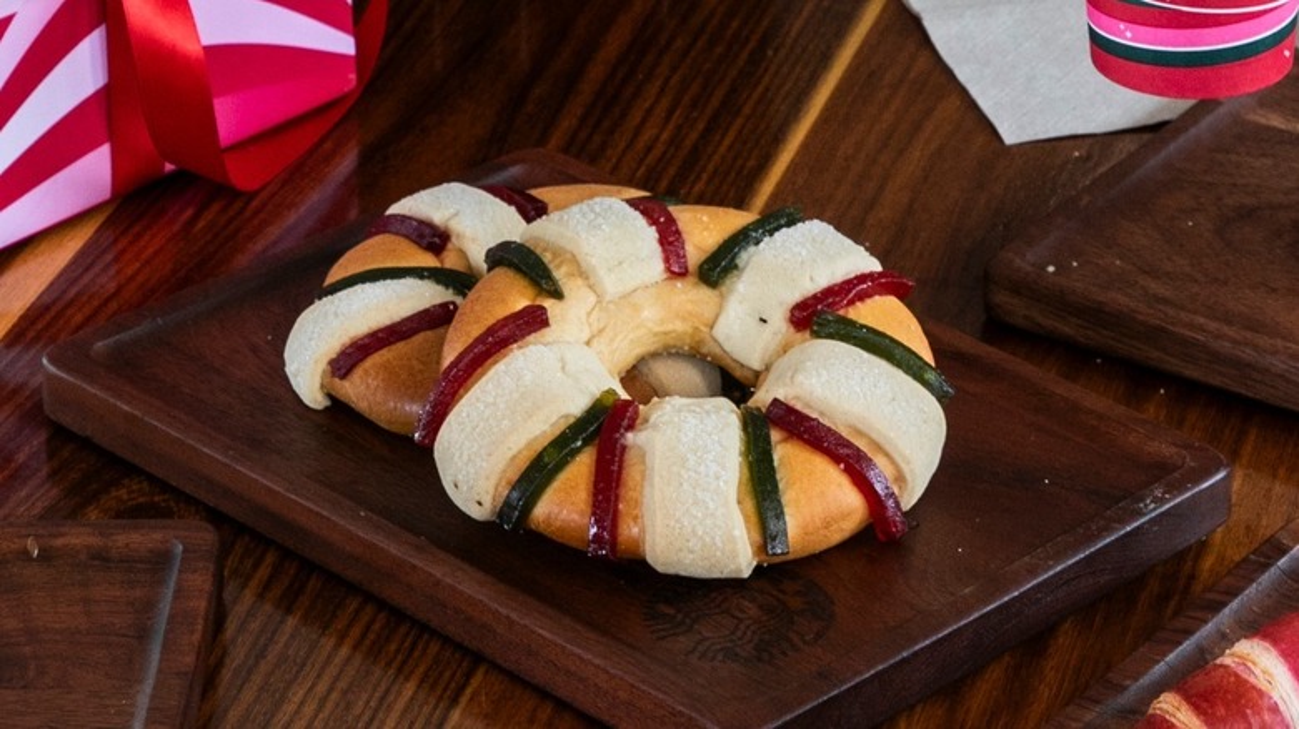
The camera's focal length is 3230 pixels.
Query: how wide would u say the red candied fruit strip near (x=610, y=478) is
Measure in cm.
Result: about 0.7 centimeters
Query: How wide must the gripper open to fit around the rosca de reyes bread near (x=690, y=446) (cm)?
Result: about 12.5 centimeters
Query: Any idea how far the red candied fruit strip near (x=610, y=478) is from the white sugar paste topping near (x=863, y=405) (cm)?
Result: about 6.7 centimeters
